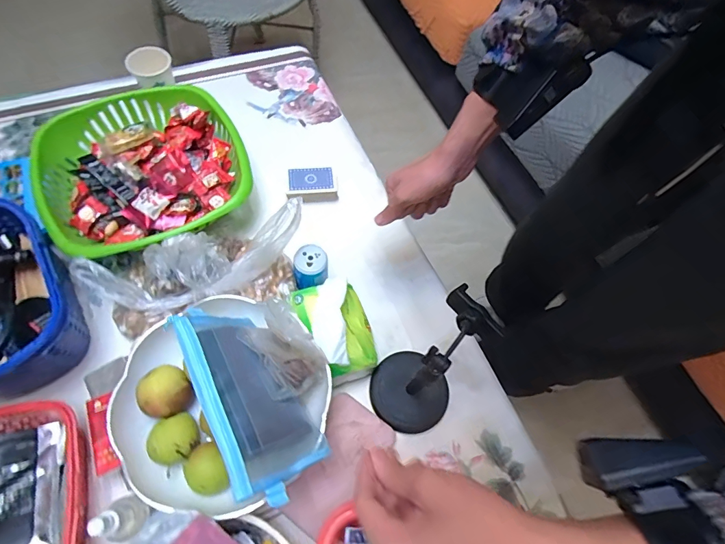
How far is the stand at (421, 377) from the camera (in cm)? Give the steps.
Edge pixels: (379, 418), (489, 311)
True span ≈ 18.8 cm
Span in the image = √((489 - 379)² + (418 - 311)²) = 153 px
Focal length ≈ 400 px
Depth = focal length × true span / span in the image = 400 × 18.8 / 153 = 49.2 cm
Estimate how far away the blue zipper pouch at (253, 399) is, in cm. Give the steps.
Edge pixels: (201, 310), (274, 507)
True span ≈ 23.1 cm
Span in the image = √((274 - 201)² + (507 - 310)²) = 210 px
Depth = focal length × true span / span in the image = 400 × 23.1 / 210 = 44.0 cm
